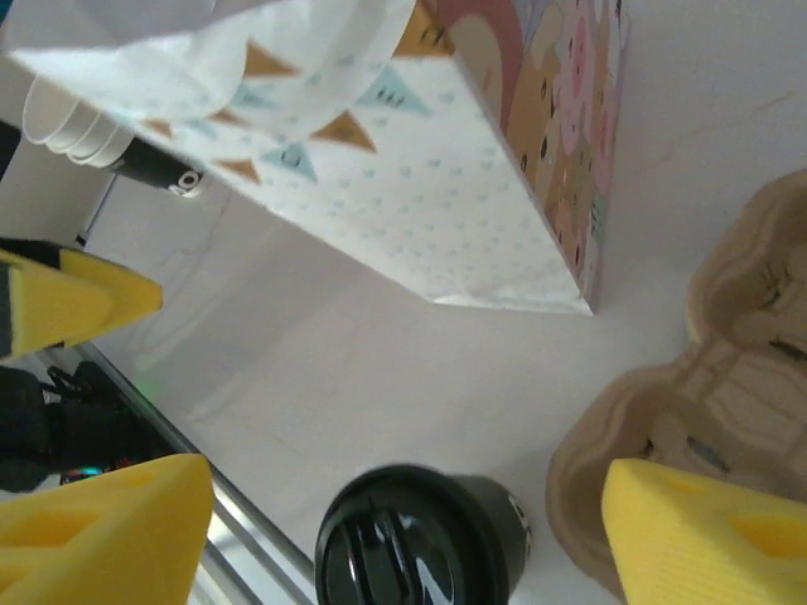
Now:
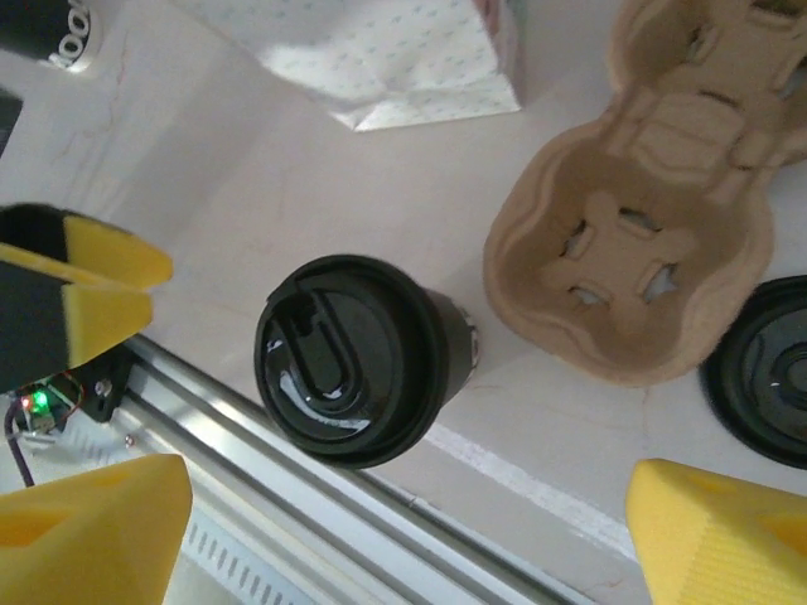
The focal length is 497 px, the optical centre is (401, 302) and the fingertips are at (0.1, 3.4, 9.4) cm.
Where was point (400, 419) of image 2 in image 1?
out of view
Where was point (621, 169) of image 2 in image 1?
[693, 410]
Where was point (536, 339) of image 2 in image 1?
[598, 577]
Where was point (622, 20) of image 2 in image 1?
[704, 274]
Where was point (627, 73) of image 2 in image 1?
[706, 327]
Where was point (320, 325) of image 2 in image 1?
[386, 544]
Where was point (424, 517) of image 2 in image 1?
out of view
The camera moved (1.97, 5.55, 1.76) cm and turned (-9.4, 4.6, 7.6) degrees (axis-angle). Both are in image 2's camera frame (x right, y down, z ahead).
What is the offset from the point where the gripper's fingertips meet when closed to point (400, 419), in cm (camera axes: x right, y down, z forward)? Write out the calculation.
In image 1: out of view, so can't triangulate
Depth: about 18.7 cm
Right of the camera = (x - centre x) * depth / focal length = (400 - 401) * 18.7 / 497 = 0.0 cm
Down from the camera = (y - centre y) * depth / focal length = (419 - 302) * 18.7 / 497 = 4.4 cm
Offset = (right, down, depth) - fingertips = (0.0, 4.4, 18.7) - (0.1, 3.4, 9.4) = (-0.1, 1.0, 9.3) cm
Would closing now pinch that exact spot? no
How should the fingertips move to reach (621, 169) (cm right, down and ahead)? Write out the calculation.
In image 1: (693, 410)
Lens distortion: small
With the camera's turn undone = (693, 410) rotated by (9.4, -4.6, -7.6) degrees = (643, 290)
Shift in y = 290 - 169 = 121 px
Pixels from centre = 290 - 302 = -12 px
Depth = (focal length * move down - pixels from centre * move ahead) / shift = (497 * 5.55 - (-12) * 1.76) / 121 = (2758.35 - (-21.12)) / 121 = 2779.47 / 121 = 23.0 cm
Right of the camera = (x - centre x) * depth / focal length = (621 - 401) * 23.0 / 497 = 10.2 cm
Down from the camera = (y - centre y) * depth / focal length = (169 - 302) * 23.0 / 497 = -6.2 cm
Offset = (right, down, depth) - fingertips = (10.2, -6.2, 23.0) - (0.1, 3.4, 9.4) = (10.1, -9.6, 13.6) cm
Would closing now pinch that exact spot? no
